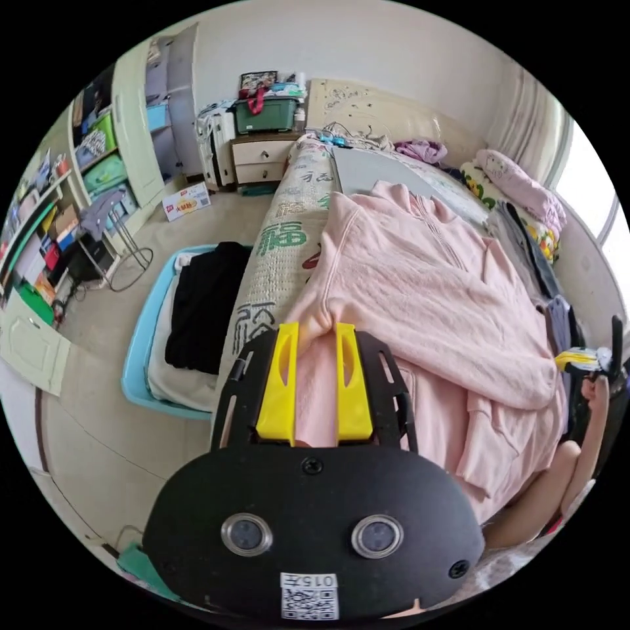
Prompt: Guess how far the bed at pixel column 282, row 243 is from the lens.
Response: 12.9 in

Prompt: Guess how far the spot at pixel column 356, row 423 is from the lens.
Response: 2.5 in

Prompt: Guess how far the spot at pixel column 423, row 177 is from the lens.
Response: 31.6 in

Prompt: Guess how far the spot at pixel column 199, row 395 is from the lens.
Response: 15.9 in

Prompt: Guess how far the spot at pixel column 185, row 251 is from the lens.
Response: 23.0 in

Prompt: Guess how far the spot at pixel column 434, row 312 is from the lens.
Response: 8.4 in

